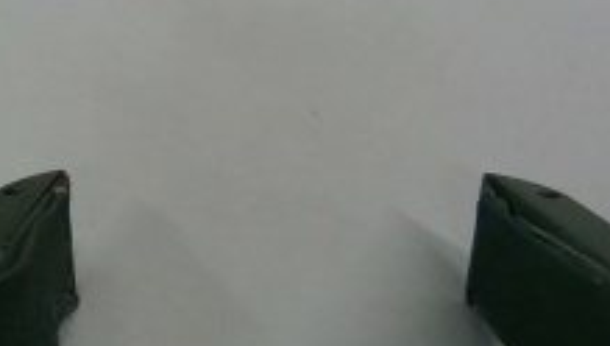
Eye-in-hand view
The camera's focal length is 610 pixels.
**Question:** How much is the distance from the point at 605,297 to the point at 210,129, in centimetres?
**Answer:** The segment joining the point at 605,297 and the point at 210,129 has a length of 7.7cm.

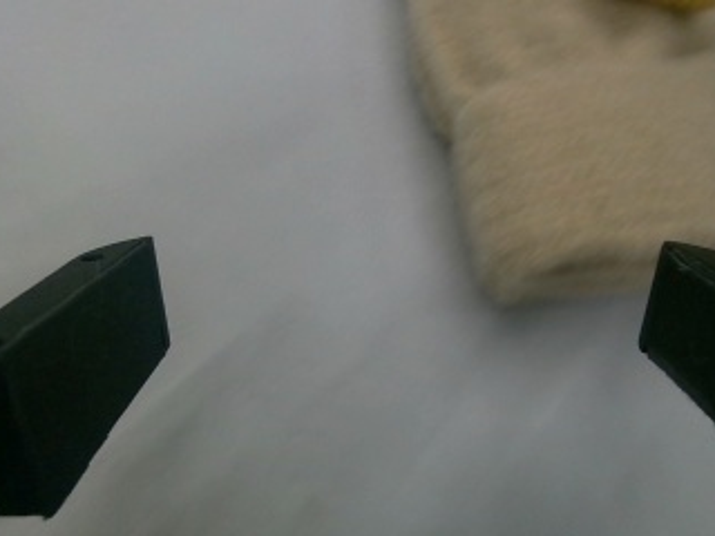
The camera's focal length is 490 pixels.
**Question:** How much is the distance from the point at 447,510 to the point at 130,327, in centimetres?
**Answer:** The segment joining the point at 447,510 and the point at 130,327 has a length of 8.4cm.

